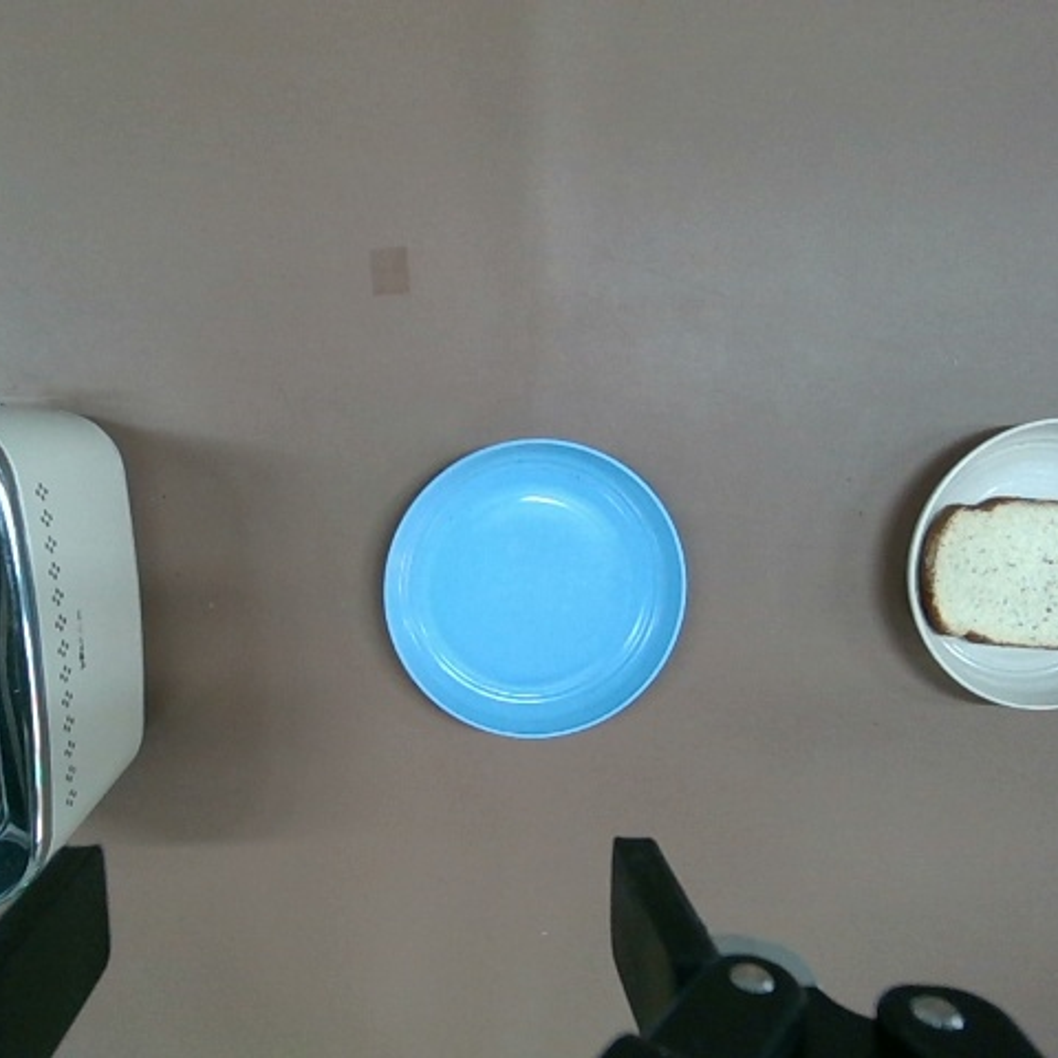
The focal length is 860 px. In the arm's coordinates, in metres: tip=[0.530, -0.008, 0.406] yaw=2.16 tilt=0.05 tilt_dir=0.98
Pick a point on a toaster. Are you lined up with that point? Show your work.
Toaster: pixel (71, 618)
Where the gripper would land: (392, 555)
Error right in the picture ≈ -0.164 m
Error up in the picture ≈ -0.011 m
Picture right, in the arm's axes = (cos(yaw), sin(yaw)) = (cos(2.16), sin(2.16)) = (-0.556, 0.831)
Picture up, in the arm's axes = (-sin(yaw), cos(yaw)) = (-0.831, -0.556)
Move = error right · picture right + error up · picture up = -0.164 · (-0.556, 0.831) + (-0.011) · (-0.831, -0.556) = (0.100, -0.130) m
Goal = tip + move = (0.530, -0.008) + (0.100, -0.130) = (0.630, -0.138) m
Distance to move = √(0.100² + (-0.130)²) = 0.164 m
Lined up (within 0.02 m)? 0.164 ≥ 0.02, so no
